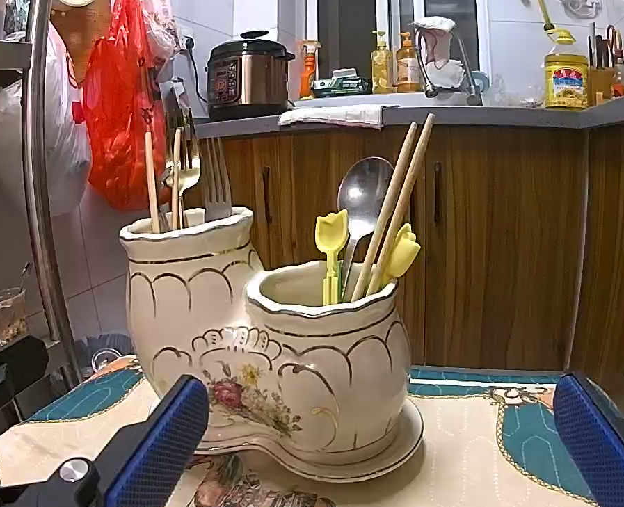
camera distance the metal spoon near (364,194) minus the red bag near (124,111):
-27 inches
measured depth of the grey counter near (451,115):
37 inches
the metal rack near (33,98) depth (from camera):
19 inches
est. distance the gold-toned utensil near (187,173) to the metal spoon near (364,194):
5 inches
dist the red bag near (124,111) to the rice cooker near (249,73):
17 inches
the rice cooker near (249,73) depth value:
49 inches
